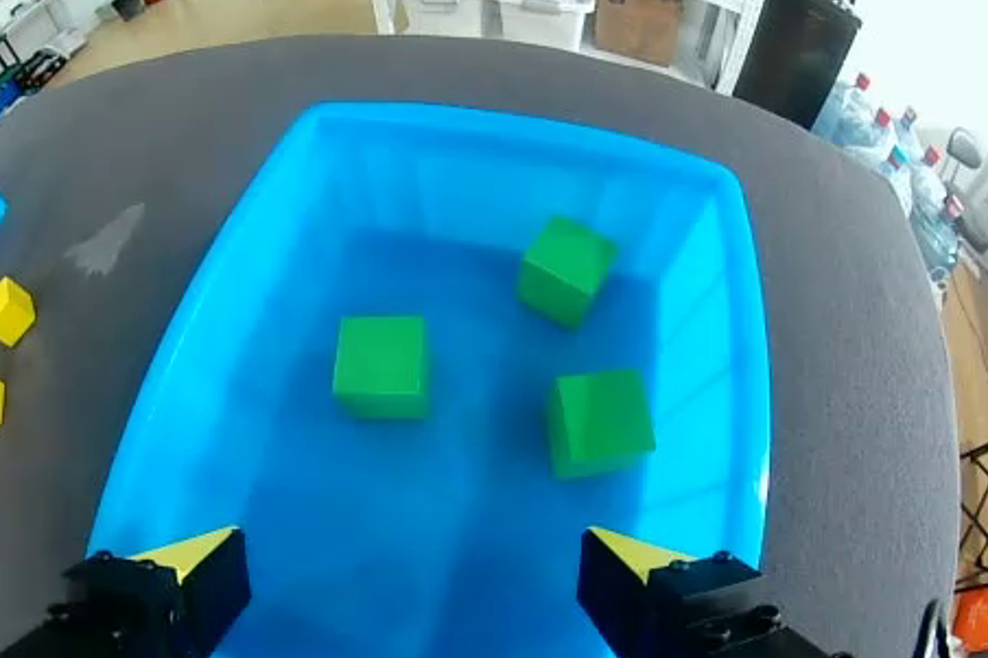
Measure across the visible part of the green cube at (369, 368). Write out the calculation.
Real size ≈ 3.1 cm
Endpoints: (335, 368), (427, 368)
Apparent size = 427 - 335 = 92 px
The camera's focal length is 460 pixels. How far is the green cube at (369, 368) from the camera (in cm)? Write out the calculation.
Distance = focal length · real size / apparent size = 460 · 3.1 / 92 = 15.5 cm
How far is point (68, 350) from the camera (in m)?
0.217
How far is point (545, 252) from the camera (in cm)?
16.5
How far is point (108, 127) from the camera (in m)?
0.316
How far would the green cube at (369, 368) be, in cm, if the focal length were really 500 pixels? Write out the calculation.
Distance = focal length · real size / apparent size = 500 · 3.1 / 92 = 16.8 cm
